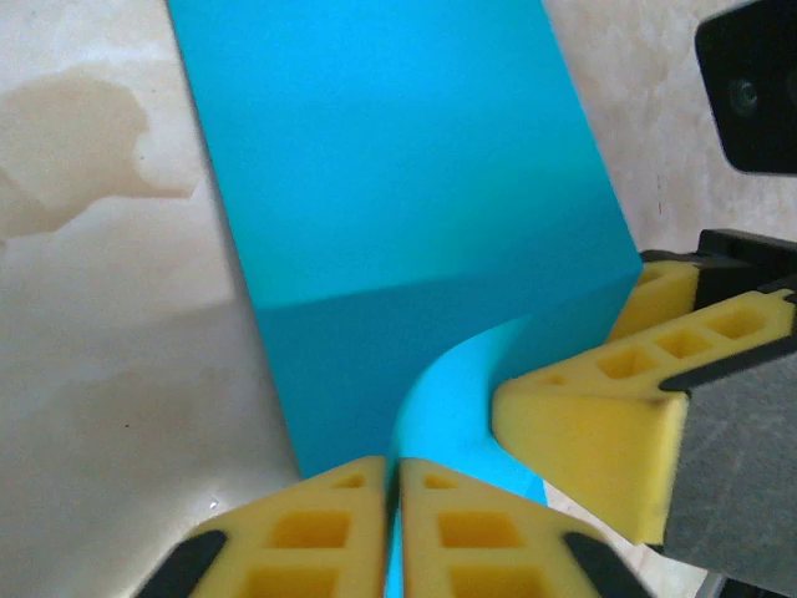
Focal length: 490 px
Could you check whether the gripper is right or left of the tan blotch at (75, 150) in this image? right
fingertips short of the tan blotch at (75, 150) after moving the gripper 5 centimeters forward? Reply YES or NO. NO
